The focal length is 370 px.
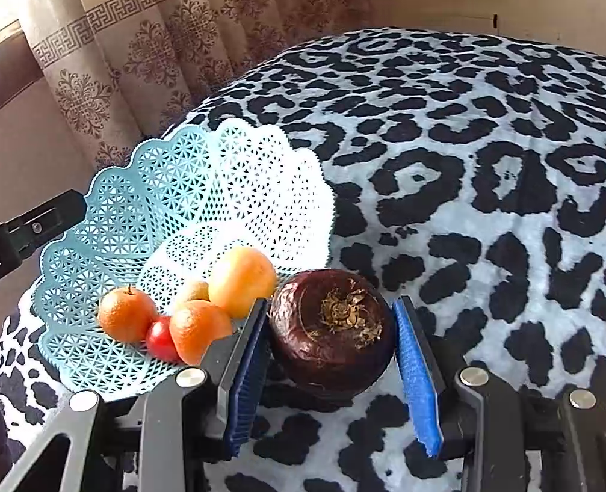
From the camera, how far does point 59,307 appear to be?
218 mm

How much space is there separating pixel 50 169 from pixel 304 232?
65.3 centimetres

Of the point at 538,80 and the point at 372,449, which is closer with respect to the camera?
the point at 372,449

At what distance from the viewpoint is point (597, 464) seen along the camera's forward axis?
45 mm

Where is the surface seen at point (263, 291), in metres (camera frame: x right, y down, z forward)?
(-0.023, 0.026, 0.214)

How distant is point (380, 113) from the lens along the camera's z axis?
0.33 metres

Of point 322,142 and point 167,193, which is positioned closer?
point 167,193

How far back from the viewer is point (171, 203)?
0.29 meters

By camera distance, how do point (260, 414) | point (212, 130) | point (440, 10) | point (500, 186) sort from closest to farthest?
1. point (260, 414)
2. point (500, 186)
3. point (212, 130)
4. point (440, 10)

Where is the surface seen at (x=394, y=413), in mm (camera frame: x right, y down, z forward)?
(45, 86, 171)

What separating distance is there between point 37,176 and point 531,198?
0.79m

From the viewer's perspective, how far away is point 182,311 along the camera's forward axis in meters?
0.19

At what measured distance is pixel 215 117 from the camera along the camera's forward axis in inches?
14.75

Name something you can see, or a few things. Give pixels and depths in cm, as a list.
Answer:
- dark fruit [330, 334]: 10.7 cm
- basket [125, 200]: 28.3 cm

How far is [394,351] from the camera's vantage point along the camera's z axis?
0.368ft

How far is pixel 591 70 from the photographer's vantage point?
299mm

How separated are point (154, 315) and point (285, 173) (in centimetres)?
13.1

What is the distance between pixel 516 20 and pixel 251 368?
168.4 centimetres
